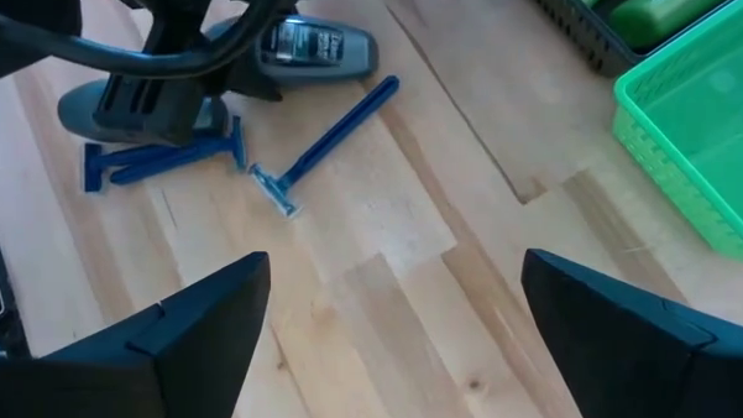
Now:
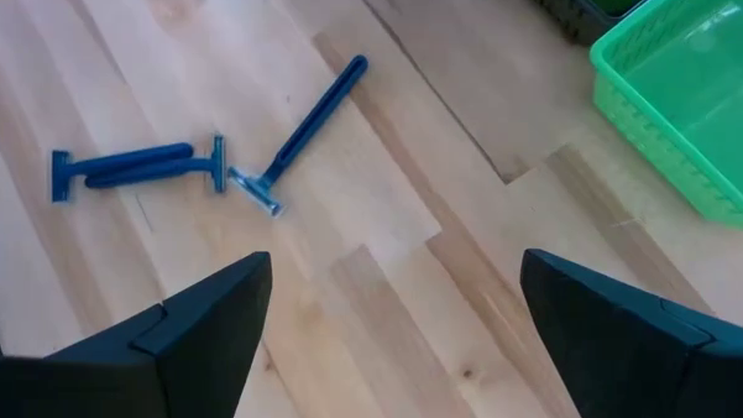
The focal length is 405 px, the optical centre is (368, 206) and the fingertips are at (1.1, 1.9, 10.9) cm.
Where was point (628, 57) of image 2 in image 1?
[649, 92]
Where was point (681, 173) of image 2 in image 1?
[695, 207]
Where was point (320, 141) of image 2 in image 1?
[344, 150]
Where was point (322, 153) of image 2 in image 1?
[344, 161]
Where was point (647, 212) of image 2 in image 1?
[658, 240]
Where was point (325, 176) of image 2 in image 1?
[346, 183]
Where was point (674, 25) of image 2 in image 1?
[695, 63]
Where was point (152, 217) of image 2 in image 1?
[176, 211]
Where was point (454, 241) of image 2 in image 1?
[468, 256]
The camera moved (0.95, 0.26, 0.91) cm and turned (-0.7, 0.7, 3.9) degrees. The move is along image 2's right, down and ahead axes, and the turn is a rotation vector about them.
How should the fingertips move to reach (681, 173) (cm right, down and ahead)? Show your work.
Same point in image 1: (695, 207)
Lens distortion: small
With the camera's turn undone = (695, 207) rotated by (0.7, -0.7, -3.9) degrees = (686, 180)
Parallax in y = 180 − 173 = 7 px, too small to triangulate
Depth ≈ 18.6 cm
Right of the camera ≈ 14.6 cm
Down from the camera ≈ -1.5 cm
From the fingertips = (right, down, depth) − fingertips = (14.6, -1.5, 18.6) − (1.1, 1.9, 10.9) = (13.5, -3.4, 7.7) cm
If I closed now, would that point be between the fingertips? no
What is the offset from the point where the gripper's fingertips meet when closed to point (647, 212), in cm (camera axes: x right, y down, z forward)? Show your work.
Same point in image 1: (658, 240)
Lens distortion: small
With the camera's turn undone = (658, 240) rotated by (0.7, -0.7, -3.9) degrees = (652, 215)
Parallax in x = 652 − 647 = 5 px, too small to triangulate
Depth ≈ 21.4 cm
Right of the camera ≈ 14.9 cm
Down from the camera ≈ 0.3 cm
From the fingertips = (right, down, depth) − fingertips = (14.9, 0.3, 21.4) − (1.1, 1.9, 10.9) = (13.8, -1.6, 10.5) cm
If I closed now, would that point be between the fingertips? no
